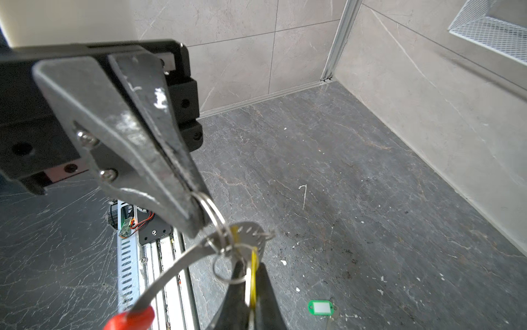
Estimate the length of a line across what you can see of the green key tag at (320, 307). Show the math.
Physical span ≈ 5.1 cm
Edge pixels: (307, 306), (334, 308)
Span in pixels = √((334 - 307)² + (308 - 306)²) = 27 px
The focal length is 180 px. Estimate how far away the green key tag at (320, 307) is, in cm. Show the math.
Depth = focal length × physical span / span in pixels = 180 × 5.1 / 27 = 34.0 cm
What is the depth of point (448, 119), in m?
0.496
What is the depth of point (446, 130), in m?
0.505
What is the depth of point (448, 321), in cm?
35.1
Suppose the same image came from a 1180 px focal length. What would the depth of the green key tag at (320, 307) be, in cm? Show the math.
Depth = focal length × physical span / span in pixels = 1180 × 5.1 / 27 = 222.9 cm
